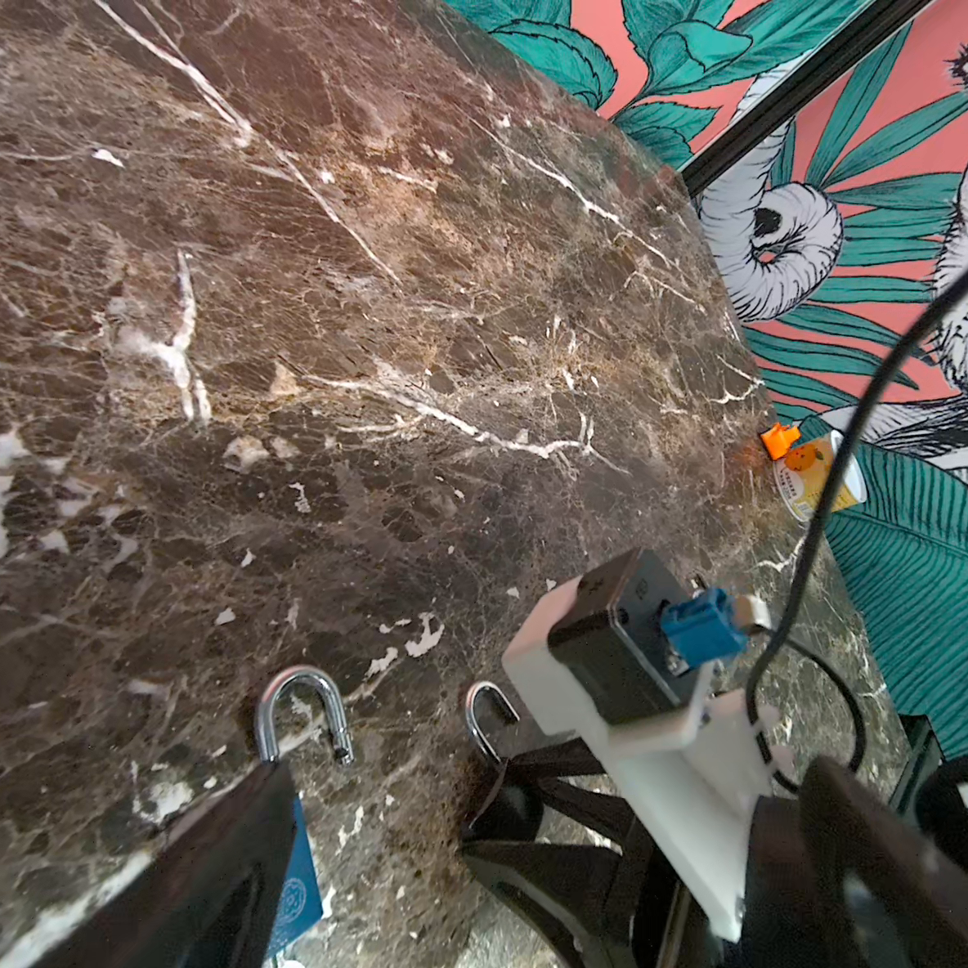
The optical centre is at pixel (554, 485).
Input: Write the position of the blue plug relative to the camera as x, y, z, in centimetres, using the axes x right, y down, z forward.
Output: (3.8, 3.7, 13.3)
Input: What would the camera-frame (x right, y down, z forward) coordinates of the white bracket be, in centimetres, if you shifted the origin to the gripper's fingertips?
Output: (3.3, 2.0, 4.8)
